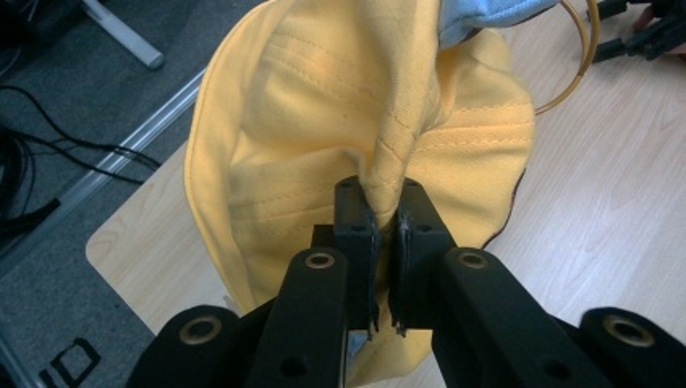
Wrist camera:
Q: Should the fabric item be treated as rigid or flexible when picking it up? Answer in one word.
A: Flexible
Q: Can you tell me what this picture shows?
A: A black two-fingered gripper is pinching a stitched yellow fabric item, possibly a hat, above a light wood-patterned table, with dark carpet and black cables off to the left.
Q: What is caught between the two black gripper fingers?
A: A fold of yellow fabric
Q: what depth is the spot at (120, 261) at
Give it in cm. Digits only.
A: 42.8
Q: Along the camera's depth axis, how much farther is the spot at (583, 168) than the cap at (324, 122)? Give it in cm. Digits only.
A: 27.1
